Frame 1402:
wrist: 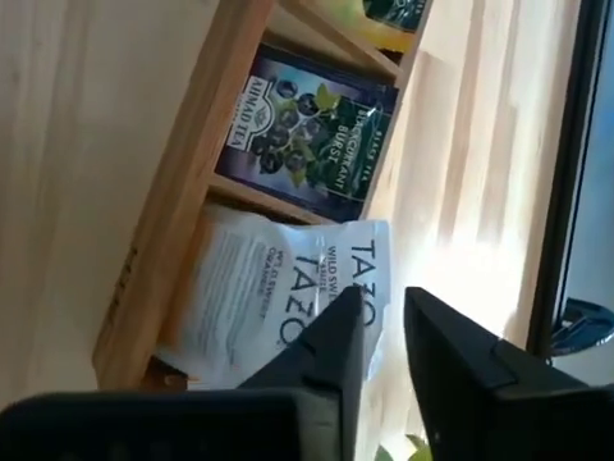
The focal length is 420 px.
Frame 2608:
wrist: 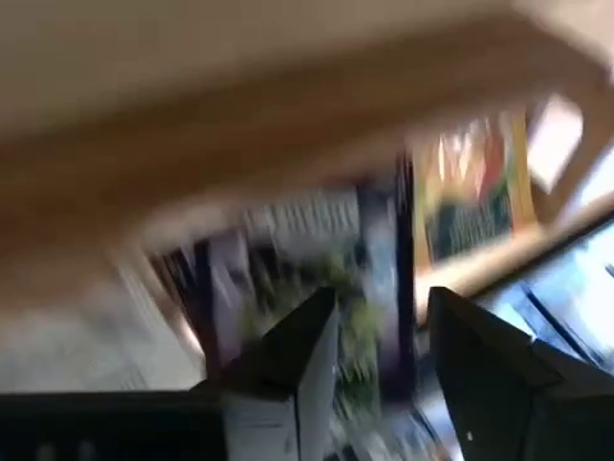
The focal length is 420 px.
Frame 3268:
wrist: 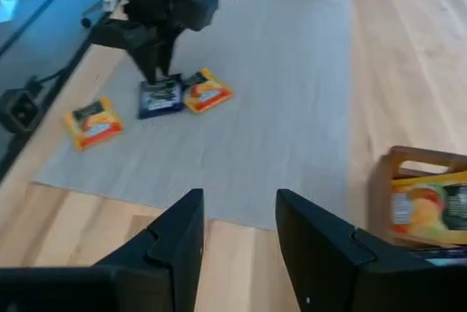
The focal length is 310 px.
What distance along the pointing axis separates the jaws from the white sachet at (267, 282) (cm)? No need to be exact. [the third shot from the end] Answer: 4 centimetres
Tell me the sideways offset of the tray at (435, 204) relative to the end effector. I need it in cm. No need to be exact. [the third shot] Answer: right by 18 centimetres
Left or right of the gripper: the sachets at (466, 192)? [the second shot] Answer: right
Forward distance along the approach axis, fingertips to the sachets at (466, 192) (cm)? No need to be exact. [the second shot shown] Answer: 6 centimetres
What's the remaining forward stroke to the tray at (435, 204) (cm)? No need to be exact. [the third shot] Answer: 14 centimetres
